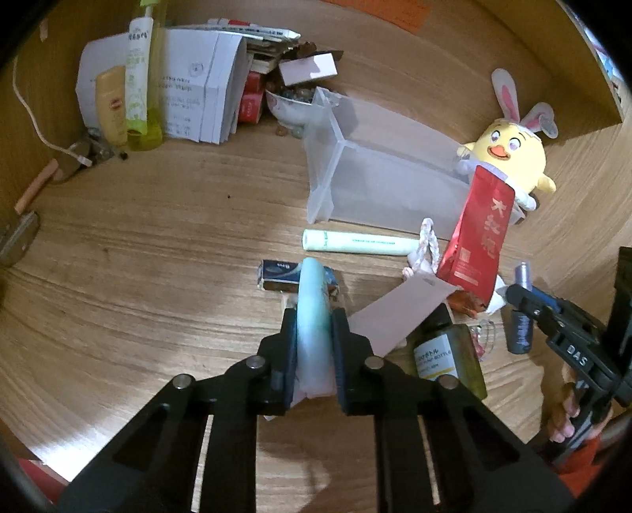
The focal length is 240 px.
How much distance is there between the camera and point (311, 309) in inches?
4.40

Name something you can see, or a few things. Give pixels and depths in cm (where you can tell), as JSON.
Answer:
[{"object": "light blue tube", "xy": [312, 316], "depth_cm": 10.8}, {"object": "small blue box", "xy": [279, 272], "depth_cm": 15.3}, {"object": "pale green tube", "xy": [360, 242], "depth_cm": 18.8}, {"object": "pink card", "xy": [399, 312], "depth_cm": 13.9}, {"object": "tall green bottle", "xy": [138, 79]}]

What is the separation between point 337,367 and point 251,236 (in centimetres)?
12.6

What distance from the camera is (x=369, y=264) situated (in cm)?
19.4

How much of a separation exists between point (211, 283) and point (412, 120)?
31.1cm

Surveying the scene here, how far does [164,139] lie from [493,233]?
0.375 metres

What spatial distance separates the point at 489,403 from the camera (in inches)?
5.32

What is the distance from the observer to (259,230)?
0.607 ft

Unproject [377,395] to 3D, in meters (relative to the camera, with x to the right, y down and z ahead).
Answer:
(0.019, 0.043, 0.063)

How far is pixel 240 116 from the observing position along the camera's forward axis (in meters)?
0.266

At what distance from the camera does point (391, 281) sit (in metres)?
0.189

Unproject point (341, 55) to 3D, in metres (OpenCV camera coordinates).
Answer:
(0.038, -0.293, 0.265)

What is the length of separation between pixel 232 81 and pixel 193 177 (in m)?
0.114

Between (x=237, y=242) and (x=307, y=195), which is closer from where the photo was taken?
(x=237, y=242)

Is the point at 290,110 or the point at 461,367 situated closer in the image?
the point at 461,367

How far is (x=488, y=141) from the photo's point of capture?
325 millimetres

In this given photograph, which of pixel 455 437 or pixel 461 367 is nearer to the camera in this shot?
pixel 455 437

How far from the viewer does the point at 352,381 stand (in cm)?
6.9
